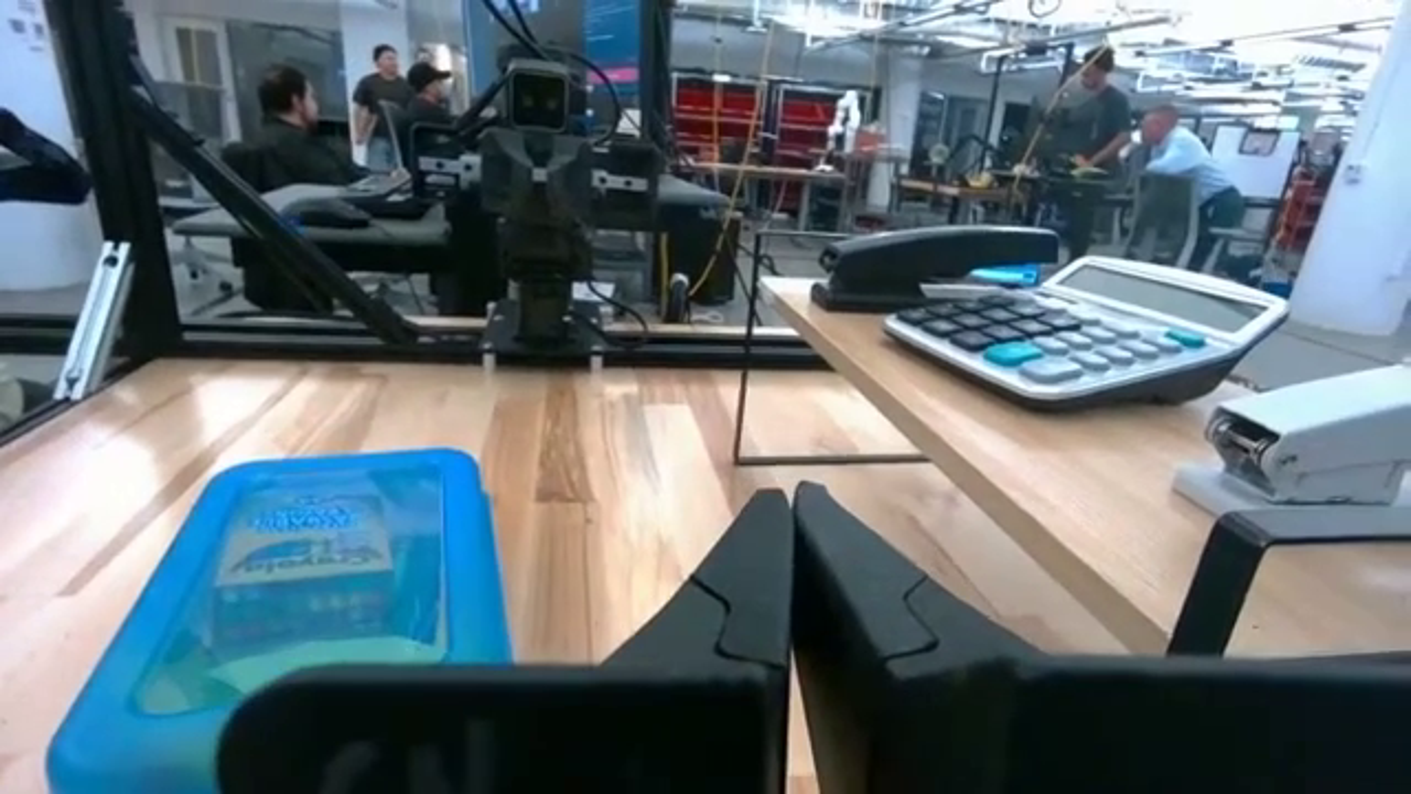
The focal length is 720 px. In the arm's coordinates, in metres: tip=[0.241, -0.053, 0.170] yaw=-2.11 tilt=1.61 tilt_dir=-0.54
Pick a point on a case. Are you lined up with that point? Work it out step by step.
Case: pixel (311, 596)
Spot straight below the gripper: below the picture
Error right in the picture ≈ -0.175 m
Error up in the picture ≈ 0.167 m
Picture right, in the arm's axes = (cos(yaw), sin(yaw)) = (cos(-2.11), sin(-2.11)) = (-0.513, -0.858)
Picture up, in the arm's axes = (-sin(yaw), cos(yaw)) = (0.858, -0.513)
Move = error right × picture right + error up × picture up = -0.175 × (-0.513, -0.858) + 0.167 × (0.858, -0.513) = (0.233, 0.064) m
New position = tip + move = (0.241, -0.053) + (0.233, 0.064) = (0.474, 0.011) m
Distance to move = √(0.233² + 0.064²) = 0.242 m
Lined up (within 0.02 m)? 0.242 ≥ 0.02, so no
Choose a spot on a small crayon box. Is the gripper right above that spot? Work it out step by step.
Small crayon box: pixel (320, 554)
Spot straight below the gripper: below the picture
Error right in the picture ≈ -0.184 m
Error up in the picture ≈ 0.191 m
Picture right, in the arm's axes = (cos(yaw), sin(yaw)) = (cos(-2.11), sin(-2.11)) = (-0.513, -0.858)
Picture up, in the arm's axes = (-sin(yaw), cos(yaw)) = (0.858, -0.513)
Move = error right × picture right + error up × picture up = -0.184 × (-0.513, -0.858) + 0.191 × (0.858, -0.513) = (0.258, 0.060) m
New position = tip + move = (0.241, -0.053) + (0.258, 0.060) = (0.499, 0.007) m
Distance to move = √(0.258² + 0.060²) = 0.265 m
Lined up (within 0.02 m)? 0.265 ≥ 0.02, so no
